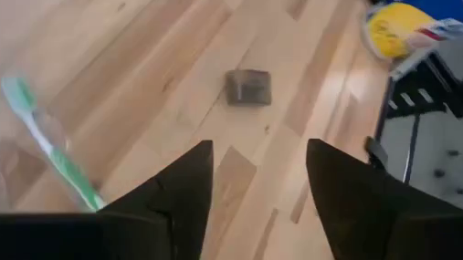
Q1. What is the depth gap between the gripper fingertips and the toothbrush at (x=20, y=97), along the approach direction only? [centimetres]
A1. 12.4 centimetres

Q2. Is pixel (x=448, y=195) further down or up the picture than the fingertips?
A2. down

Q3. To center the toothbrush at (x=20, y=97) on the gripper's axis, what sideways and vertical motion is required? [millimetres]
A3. 184 millimetres left and 24 millimetres down

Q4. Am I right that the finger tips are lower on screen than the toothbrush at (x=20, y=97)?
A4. yes

